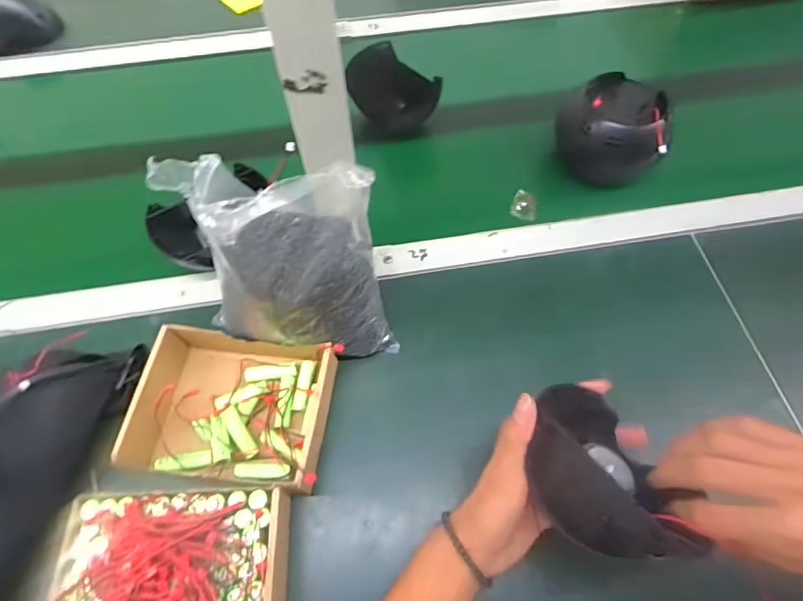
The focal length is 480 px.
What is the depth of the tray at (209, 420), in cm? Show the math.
Edge pixels: (131, 397), (326, 425)
Actual span: about 18.2 cm
Span in pixels = sqrt((326 - 131)^2 + (425 - 397)^2) = 197 px
Distance = focal length * actual span / span in pixels = 480 * 18.2 / 197 = 44.3 cm
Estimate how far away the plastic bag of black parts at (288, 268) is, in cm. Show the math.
Edge pixels: (146, 178), (375, 178)
Actual span: about 19.9 cm
Span in pixels = 375 - 146 = 229 px
Distance = focal length * actual span / span in pixels = 480 * 19.9 / 229 = 41.7 cm
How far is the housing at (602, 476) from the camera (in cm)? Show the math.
Edge pixels: (541, 392), (706, 555)
Actual span: about 16.0 cm
Span in pixels = sqrt((706 - 541)^2 + (555 - 392)^2) = 232 px
Distance = focal length * actual span / span in pixels = 480 * 16.0 / 232 = 33.1 cm
